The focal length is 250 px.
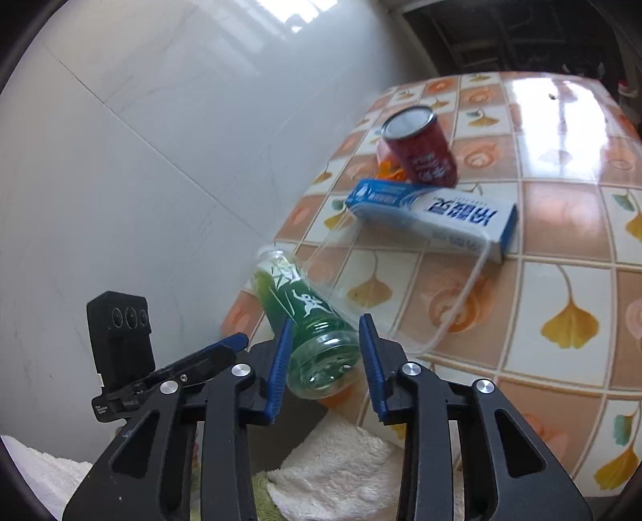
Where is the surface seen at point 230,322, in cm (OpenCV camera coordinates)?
(-15.5, 9.1, 36.5)

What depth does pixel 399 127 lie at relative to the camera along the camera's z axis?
20.8 cm

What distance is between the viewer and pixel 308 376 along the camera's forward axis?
0.528ft

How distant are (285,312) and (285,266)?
2.51 inches

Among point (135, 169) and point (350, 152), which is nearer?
point (135, 169)

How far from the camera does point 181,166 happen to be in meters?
0.330

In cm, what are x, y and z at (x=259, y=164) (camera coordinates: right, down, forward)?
(-12.8, -18.9, 42.5)

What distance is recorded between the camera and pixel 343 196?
362 mm

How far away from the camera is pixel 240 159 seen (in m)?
0.398

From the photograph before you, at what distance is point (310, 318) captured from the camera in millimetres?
181

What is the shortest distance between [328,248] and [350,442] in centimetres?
22.8

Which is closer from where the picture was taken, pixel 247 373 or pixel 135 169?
pixel 247 373

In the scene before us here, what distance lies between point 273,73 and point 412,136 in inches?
15.80

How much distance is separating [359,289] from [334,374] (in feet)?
0.345

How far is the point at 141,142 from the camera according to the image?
0.272m

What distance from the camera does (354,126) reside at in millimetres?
502

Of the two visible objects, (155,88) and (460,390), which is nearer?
(460,390)
